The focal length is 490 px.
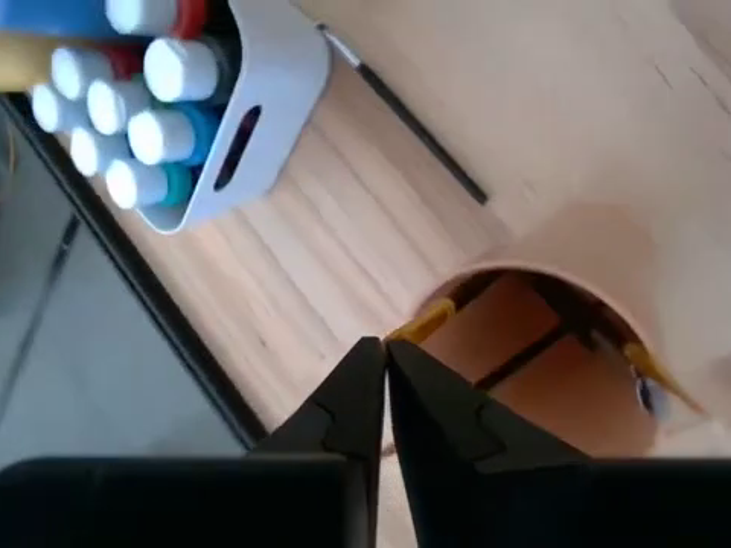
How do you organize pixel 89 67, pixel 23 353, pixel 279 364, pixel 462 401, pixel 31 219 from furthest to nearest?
1. pixel 23 353
2. pixel 31 219
3. pixel 279 364
4. pixel 89 67
5. pixel 462 401

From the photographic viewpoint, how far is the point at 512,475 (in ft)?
0.157

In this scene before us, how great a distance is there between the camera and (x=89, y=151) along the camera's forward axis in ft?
0.865

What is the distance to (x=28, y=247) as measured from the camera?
2309mm

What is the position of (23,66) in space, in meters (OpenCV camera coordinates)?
(-0.189, -0.115, 0.261)

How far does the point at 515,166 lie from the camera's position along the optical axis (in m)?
0.254

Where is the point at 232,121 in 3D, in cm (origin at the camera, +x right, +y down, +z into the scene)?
(-6.7, -7.6, 24.3)

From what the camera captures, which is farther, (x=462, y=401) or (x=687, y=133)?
(x=687, y=133)

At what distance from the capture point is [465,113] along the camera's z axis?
25.9 centimetres

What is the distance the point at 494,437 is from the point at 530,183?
0.212 meters

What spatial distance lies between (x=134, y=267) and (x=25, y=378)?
118.43 inches

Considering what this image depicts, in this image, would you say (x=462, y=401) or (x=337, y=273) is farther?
(x=337, y=273)

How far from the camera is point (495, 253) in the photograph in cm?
27.3

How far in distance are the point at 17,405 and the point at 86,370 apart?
1060mm

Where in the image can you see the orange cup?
(538,358)

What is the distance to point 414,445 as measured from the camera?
8.2 cm

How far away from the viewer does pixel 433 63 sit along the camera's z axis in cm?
26.0

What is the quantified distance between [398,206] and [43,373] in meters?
3.022
